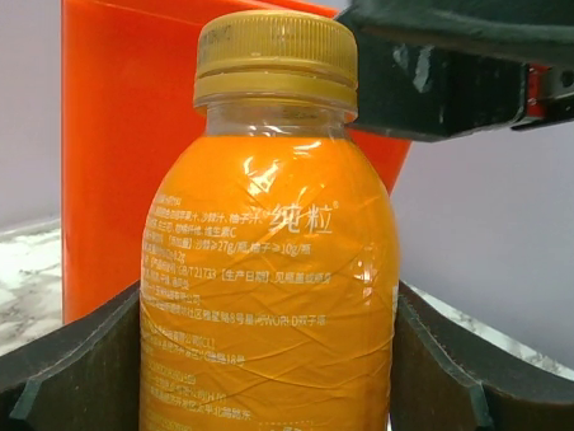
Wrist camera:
Q: Could you tell me how far apart the point at <170, 200> and the upright orange bottle @ <263, 295> really are? No need to be exact. Write numbers in words.
A: three centimetres
Q: Could you tell me how far apart the point at <550, 1> and the point at <509, 113> really are? No need to be exact. Write numbers in words.
A: eight centimetres
Q: Could you tell me how far apart the point at <76, 287> and the point at <544, 214> really are? No need to be exact. Write numbers in words.
A: sixty-four centimetres
